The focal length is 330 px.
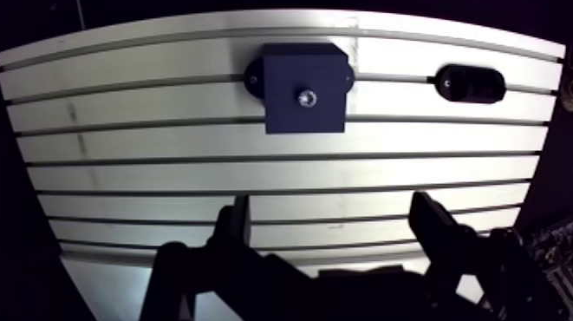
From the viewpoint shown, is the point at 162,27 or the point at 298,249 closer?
the point at 162,27

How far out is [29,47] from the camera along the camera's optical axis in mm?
307

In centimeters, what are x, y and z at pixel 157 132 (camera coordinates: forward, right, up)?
(37.7, -15.4, 3.4)

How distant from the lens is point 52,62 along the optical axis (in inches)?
12.64

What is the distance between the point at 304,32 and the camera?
0.34 metres

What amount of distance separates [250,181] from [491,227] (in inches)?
16.14

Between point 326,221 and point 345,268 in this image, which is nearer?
point 326,221

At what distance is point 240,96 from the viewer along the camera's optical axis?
0.36 meters

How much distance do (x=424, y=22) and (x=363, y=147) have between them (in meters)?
0.17

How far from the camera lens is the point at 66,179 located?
40.4 centimetres

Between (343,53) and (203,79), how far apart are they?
0.527 ft

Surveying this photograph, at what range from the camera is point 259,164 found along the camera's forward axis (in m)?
0.41

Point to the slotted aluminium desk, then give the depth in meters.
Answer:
(280, 170), 0.411 meters

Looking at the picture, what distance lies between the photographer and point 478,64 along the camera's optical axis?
0.35m

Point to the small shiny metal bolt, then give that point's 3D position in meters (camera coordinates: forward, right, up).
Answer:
(308, 99), at (0.292, 0.019, 0.054)

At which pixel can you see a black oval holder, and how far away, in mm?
(469, 82), 331 mm

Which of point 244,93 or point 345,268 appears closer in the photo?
point 244,93

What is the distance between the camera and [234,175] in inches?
16.19

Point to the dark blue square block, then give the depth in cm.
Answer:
[289,118], 30.2 cm

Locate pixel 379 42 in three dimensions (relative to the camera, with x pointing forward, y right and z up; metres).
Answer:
(0.336, 0.101, 0.127)

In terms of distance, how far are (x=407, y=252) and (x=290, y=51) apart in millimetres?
371
